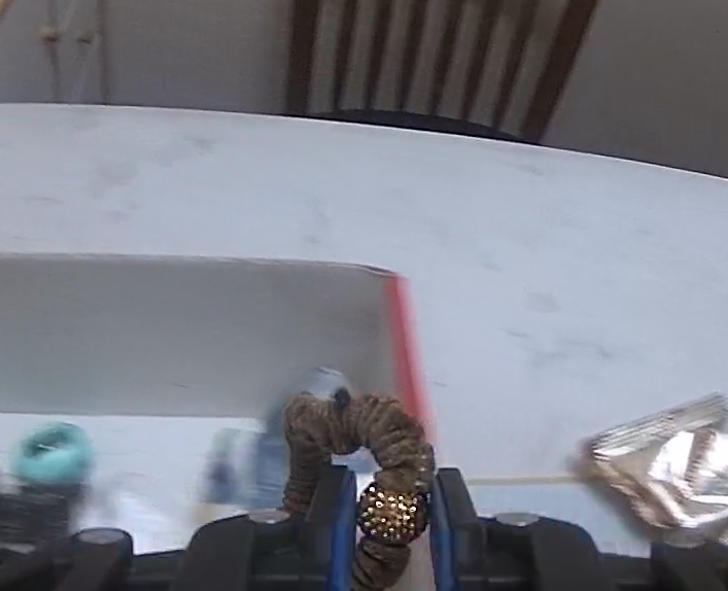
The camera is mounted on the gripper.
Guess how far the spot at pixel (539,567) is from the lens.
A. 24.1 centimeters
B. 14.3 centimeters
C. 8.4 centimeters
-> C
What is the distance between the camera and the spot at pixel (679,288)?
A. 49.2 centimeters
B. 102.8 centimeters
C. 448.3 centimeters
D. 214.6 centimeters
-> A
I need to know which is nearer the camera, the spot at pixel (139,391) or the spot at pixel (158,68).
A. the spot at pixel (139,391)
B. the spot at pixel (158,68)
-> A
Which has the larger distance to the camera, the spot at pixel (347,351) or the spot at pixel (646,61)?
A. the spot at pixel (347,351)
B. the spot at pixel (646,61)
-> B
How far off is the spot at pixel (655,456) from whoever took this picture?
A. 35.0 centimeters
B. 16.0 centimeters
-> A
